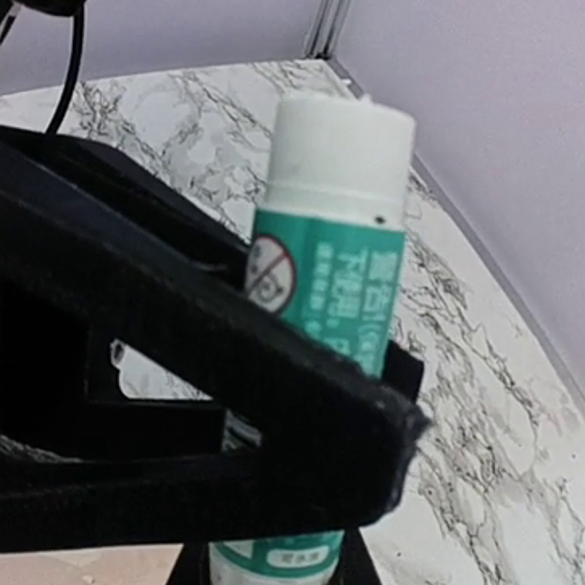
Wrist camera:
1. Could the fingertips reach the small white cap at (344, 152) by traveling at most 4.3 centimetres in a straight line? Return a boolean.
False
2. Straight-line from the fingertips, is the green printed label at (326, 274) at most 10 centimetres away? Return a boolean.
True
